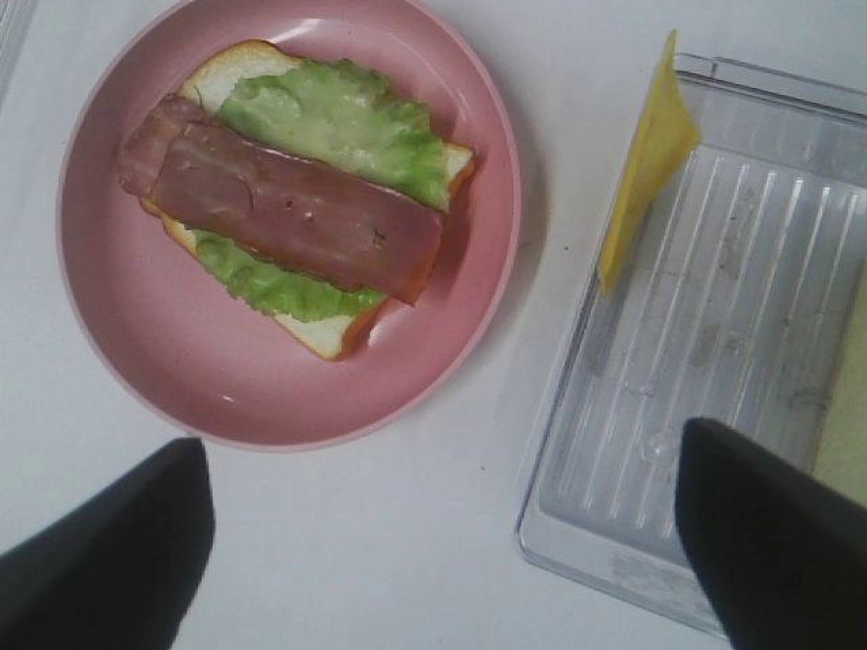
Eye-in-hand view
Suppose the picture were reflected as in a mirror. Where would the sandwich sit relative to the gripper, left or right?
right
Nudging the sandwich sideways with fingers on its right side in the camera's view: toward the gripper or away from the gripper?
away from the gripper
